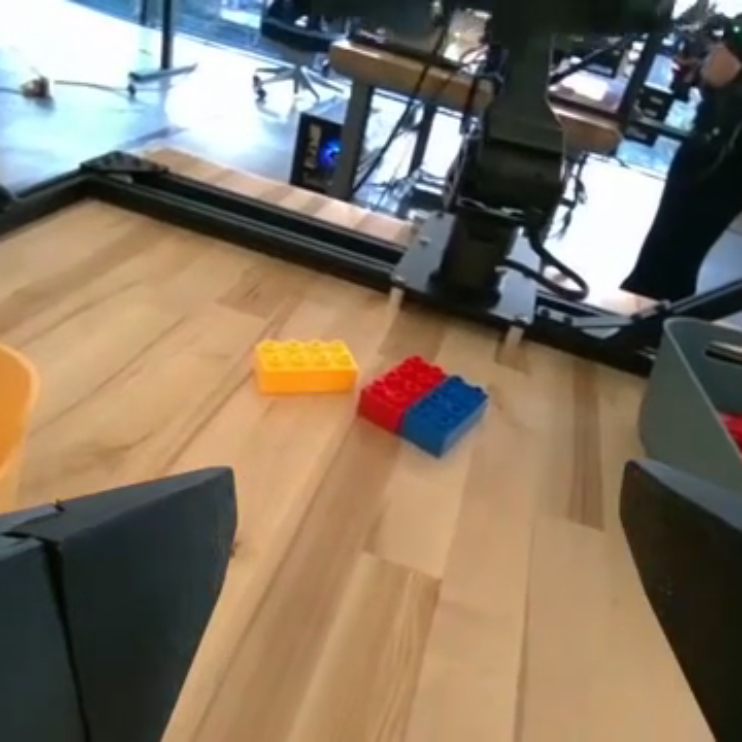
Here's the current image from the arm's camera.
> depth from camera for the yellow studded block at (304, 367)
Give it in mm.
437
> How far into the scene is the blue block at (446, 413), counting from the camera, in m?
0.429
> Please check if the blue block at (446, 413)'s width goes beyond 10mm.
Yes.
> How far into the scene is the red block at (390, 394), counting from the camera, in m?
0.433
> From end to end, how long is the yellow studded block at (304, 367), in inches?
2.6
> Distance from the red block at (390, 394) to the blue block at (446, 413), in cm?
3.8
